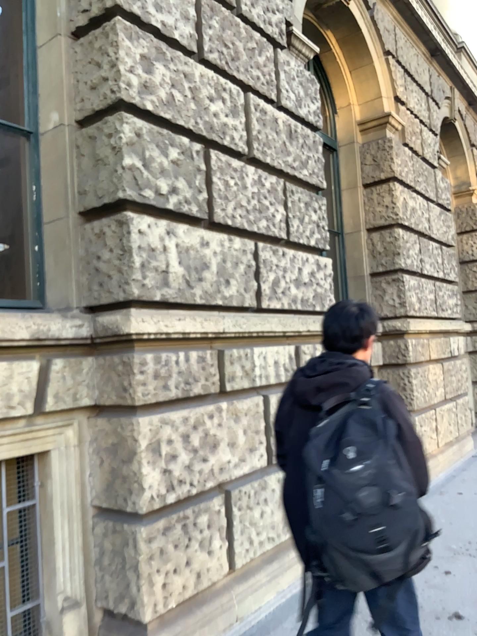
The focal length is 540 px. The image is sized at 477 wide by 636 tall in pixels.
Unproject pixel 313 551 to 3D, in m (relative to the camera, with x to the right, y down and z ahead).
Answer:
(0.24, 0.77, 1.71)

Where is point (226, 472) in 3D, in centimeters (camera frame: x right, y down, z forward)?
(-7, 93, 308)

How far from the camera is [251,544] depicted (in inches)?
125

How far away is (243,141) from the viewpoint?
356cm

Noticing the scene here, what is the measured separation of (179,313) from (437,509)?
10.9ft

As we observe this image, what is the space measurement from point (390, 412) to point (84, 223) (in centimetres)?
185

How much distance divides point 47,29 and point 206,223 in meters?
1.39

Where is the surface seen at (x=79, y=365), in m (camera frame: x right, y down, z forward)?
(-0.78, 0.27, 2.64)

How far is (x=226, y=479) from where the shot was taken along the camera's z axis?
10.1 ft

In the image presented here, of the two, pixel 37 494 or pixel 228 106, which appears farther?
pixel 228 106

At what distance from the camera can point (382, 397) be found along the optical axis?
1.82 meters

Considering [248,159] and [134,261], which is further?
[248,159]

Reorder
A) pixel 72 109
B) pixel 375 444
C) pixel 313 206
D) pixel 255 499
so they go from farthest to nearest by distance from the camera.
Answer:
1. pixel 313 206
2. pixel 255 499
3. pixel 72 109
4. pixel 375 444

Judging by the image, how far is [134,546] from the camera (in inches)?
102

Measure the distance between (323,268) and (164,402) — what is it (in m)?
1.98

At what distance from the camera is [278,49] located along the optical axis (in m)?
4.09

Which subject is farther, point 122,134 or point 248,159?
point 248,159

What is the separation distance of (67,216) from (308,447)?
1846 mm

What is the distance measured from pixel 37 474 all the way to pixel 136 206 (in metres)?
1.40

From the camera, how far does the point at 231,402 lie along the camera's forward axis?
10.5ft

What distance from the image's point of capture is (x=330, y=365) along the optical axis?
1.91m

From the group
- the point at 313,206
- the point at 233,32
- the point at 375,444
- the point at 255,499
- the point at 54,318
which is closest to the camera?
the point at 375,444

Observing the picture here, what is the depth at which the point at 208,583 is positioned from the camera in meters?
2.87
